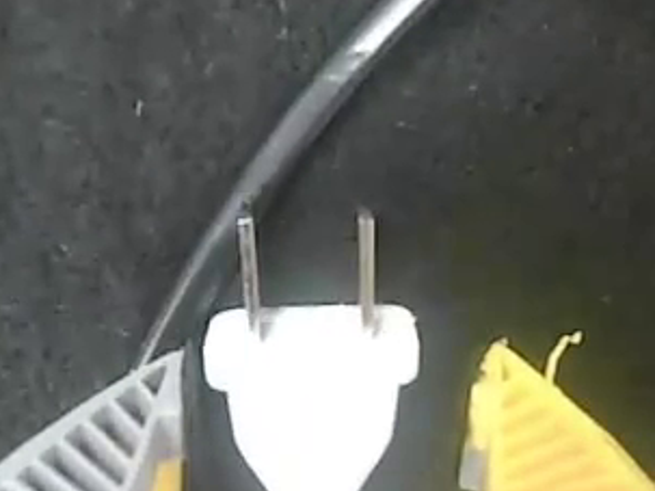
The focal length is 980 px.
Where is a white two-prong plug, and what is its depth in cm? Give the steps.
Position in the image: (310, 377)
Endpoints: (208, 378), (392, 427)
Size in pixels = √((392 - 208)² + (427 - 378)²) = 190 px
True size ≈ 2.2 cm
Distance = focal length × true size / size in pixels = 980 × 2.2 / 190 = 11.3 cm
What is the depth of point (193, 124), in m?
0.11
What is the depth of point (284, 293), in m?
0.12
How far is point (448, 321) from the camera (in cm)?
11.7
